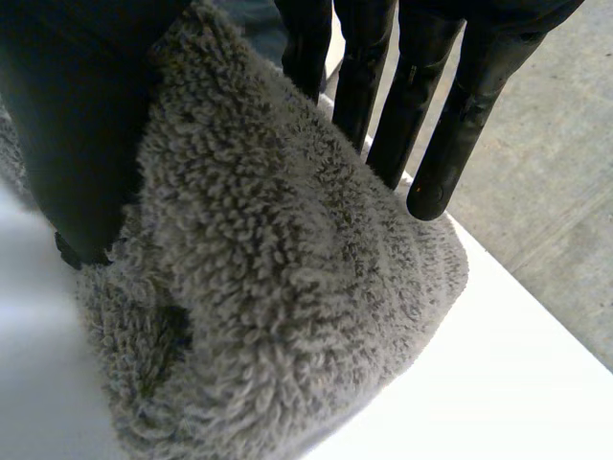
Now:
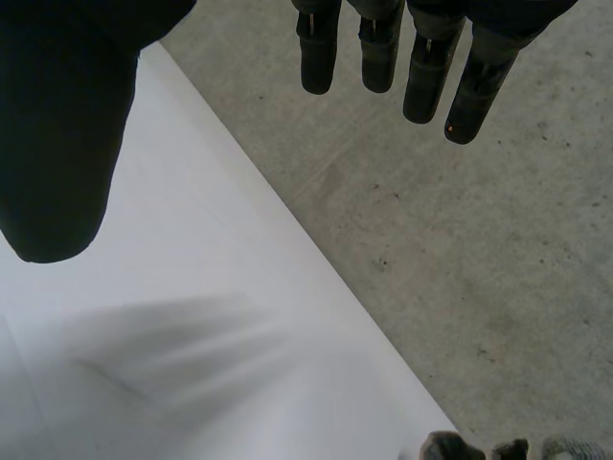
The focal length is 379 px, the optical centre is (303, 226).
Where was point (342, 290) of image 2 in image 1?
out of view
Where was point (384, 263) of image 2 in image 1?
out of view
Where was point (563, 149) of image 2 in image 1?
out of view
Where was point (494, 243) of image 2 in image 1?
out of view
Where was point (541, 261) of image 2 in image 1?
out of view
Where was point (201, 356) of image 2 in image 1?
out of view
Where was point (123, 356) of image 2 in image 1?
out of view
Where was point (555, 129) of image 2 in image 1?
out of view
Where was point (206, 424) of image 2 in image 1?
out of view
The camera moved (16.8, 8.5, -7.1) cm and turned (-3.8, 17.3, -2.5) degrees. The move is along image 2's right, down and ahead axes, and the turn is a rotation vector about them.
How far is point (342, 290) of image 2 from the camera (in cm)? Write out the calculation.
Match in image 1: out of view, so can't triangulate
Estimated depth: about 62.9 cm
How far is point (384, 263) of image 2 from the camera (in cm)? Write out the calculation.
Match in image 1: out of view, so can't triangulate
Estimated depth: about 65.3 cm
